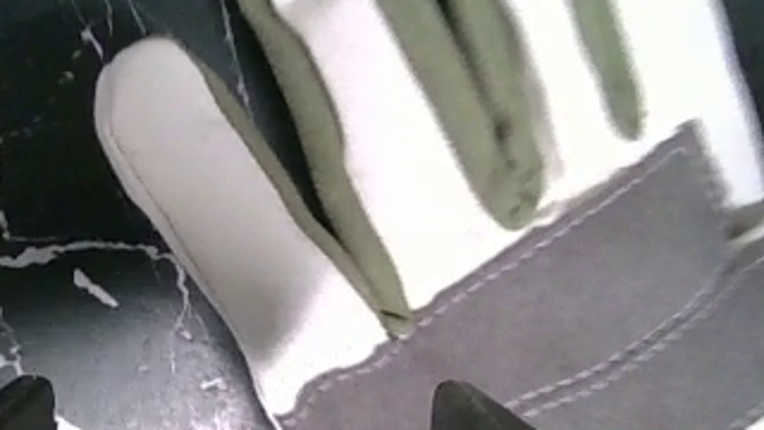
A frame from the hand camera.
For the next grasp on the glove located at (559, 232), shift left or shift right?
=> right
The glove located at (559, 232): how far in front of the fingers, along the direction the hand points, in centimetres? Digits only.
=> 5.5
